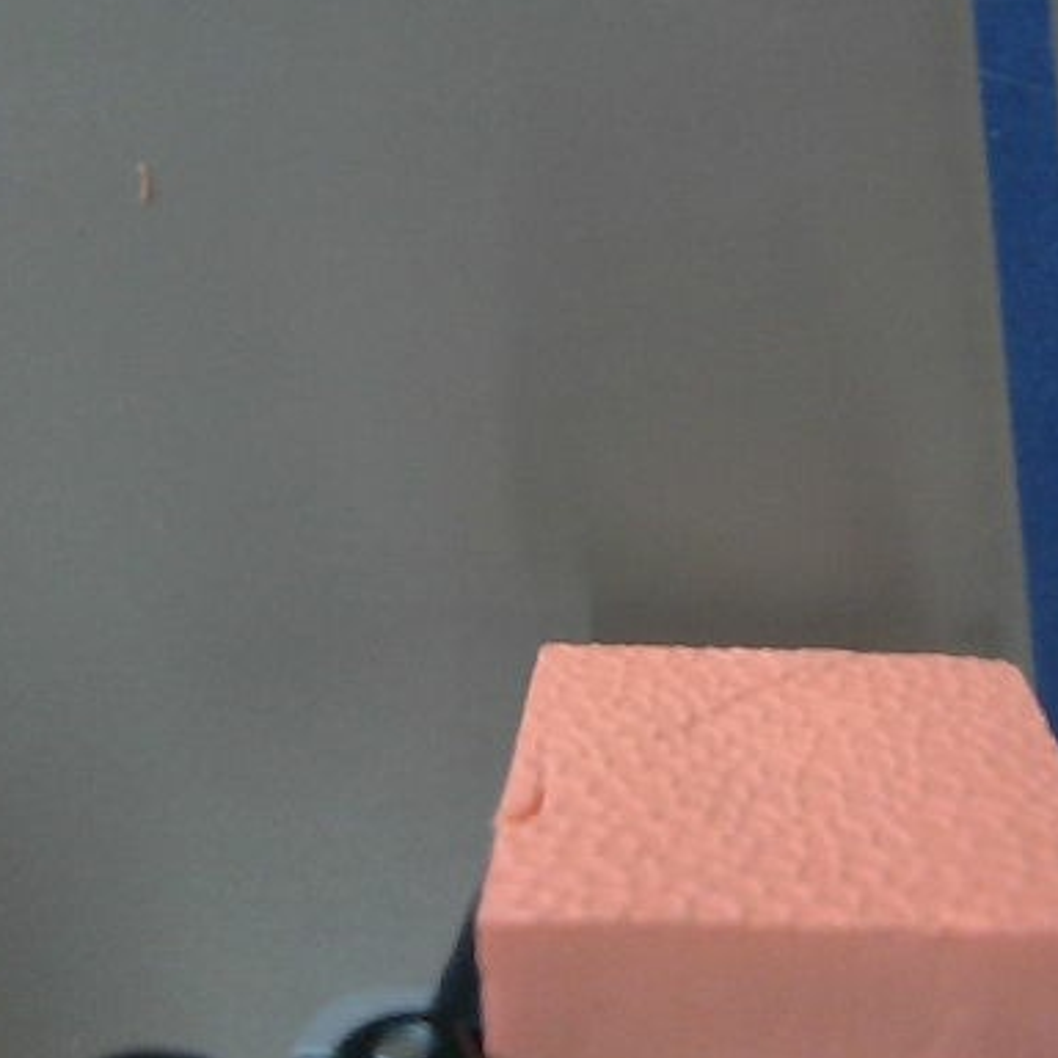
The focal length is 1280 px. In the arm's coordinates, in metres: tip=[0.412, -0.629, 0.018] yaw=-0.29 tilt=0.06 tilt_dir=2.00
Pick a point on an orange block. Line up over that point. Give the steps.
Orange block: at (789, 874)
Where the gripper would land: (770, 905)
Gap right in the image ≈ 0.002 m
Gap up in the image ≈ 0.019 m
Image right, in the arm's axes = (cos(yaw), sin(yaw)) = (cos(-0.29), sin(-0.29)) = (0.958, -0.286)
Image up, in the arm's axes = (-sin(yaw), cos(yaw)) = (0.286, 0.958)
Move = gap right × image right + gap up × image up = 0.002 × (0.958, -0.286) + 0.019 × (0.286, 0.958) = (0.007, 0.018) m
Goal = tip + move = (0.412, -0.629) + (0.007, 0.018) = (0.419, -0.611) m
Distance to move = √(0.007² + 0.018²) = 0.019 m
Lined up already (within 0.02 m)? 0.019 < 0.02, so yes
